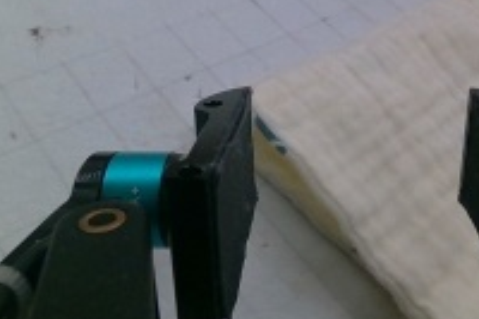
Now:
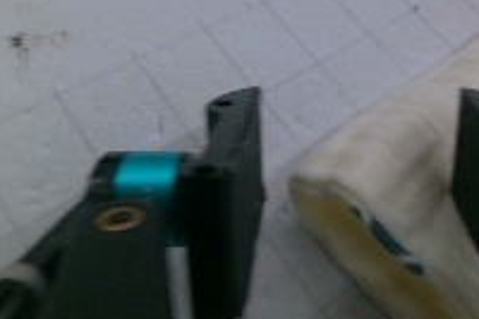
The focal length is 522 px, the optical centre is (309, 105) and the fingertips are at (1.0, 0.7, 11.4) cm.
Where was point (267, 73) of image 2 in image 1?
[212, 55]
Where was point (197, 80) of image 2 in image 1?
[162, 58]
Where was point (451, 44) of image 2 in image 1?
[349, 40]
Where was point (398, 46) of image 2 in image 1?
[310, 42]
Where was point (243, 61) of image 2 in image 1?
[195, 47]
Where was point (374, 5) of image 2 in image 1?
[294, 16]
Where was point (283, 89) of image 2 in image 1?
[224, 65]
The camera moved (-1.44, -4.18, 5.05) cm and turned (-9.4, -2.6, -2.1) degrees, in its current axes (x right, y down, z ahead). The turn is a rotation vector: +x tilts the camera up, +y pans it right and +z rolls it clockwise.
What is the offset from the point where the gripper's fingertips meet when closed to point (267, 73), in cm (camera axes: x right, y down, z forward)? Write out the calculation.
Match in image 1: (212, 55)
Lens distortion: small
Without the rotation = (212, 55) rotated by (9.4, 2.6, 2.1) degrees = (237, -36)
Disparity in y = -36 - 73 = -109 px
Pixels from centre = -36 - 105 = -141 px
Depth = (focal length * move down - pixels from centre * move ahead) / disparity = (522 * (-4.18) - (-141) * 5.05) / (-109) = (-2181.96 - (-712.05)) / (-109) = -1469.91 / (-109) = 13.5 cm
Right of the camera = (x - centre x) * depth / focal length = (267 - 309) * 13.5 / 522 = -1.1 cm
Down from the camera = (y - centre y) * depth / focal length = (73 - 105) * 13.5 / 522 = -0.8 cm
From the fingertips = (right, down, depth) - fingertips = (-1.1, -0.8, 13.5) - (1.0, 0.7, 11.4) = (-2.1, -1.5, 2.1) cm
Between the fingers? no
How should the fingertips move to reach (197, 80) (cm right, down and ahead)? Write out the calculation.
Match in image 1: (162, 58)
Lens distortion: small
Without the rotation = (162, 58) rotated by (9.4, 2.6, 2.1) degrees = (187, -34)
Disparity in y = -34 - 80 = -114 px
Pixels from centre = -34 - 105 = -139 px
Depth = (focal length * move down - pixels from centre * move ahead) / disparity = (522 * (-4.18) - (-139) * 5.05) / (-114) = (-2181.96 - (-701.95)) / (-114) = -1480.01 / (-114) = 13.0 cm
Right of the camera = (x - centre x) * depth / focal length = (197 - 309) * 13.0 / 522 = -2.8 cm
Down from the camera = (y - centre y) * depth / focal length = (80 - 105) * 13.0 / 522 = -0.6 cm
From the fingertips = (right, down, depth) - fingertips = (-2.8, -0.6, 13.0) - (1.0, 0.7, 11.4) = (-3.8, -1.3, 1.6) cm
Between the fingers? no
